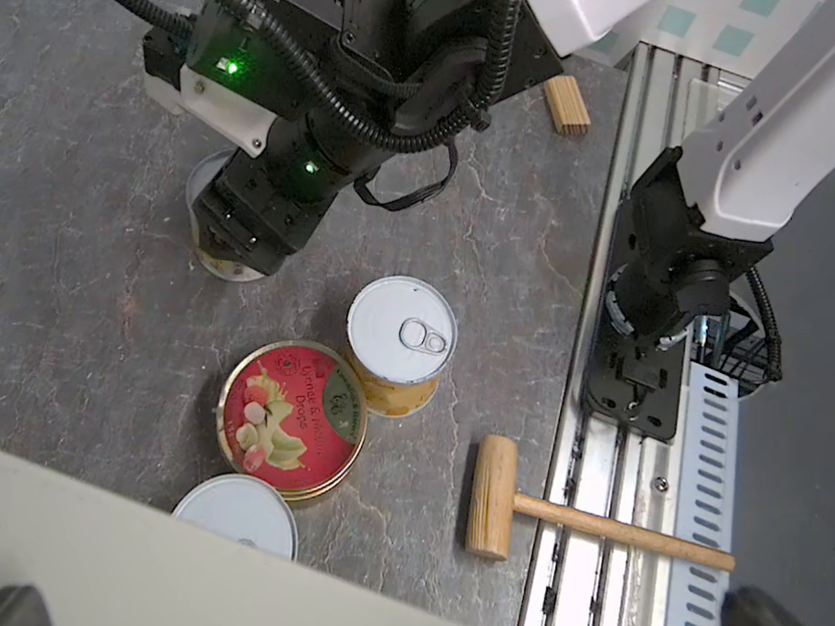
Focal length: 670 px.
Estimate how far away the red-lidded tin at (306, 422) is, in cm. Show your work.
Actual size ~ 9.7 cm
Edge pixels: (228, 376), (357, 453)
Size in pixels = sqrt((357 - 228)**2 + (453 - 376)**2) = 150 px
Distance from the camera = focal length * actual size / size in pixels = 670 * 9.7 / 150 = 43.3 cm
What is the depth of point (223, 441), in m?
0.426
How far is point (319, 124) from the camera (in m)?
0.356
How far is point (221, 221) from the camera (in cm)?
41.4
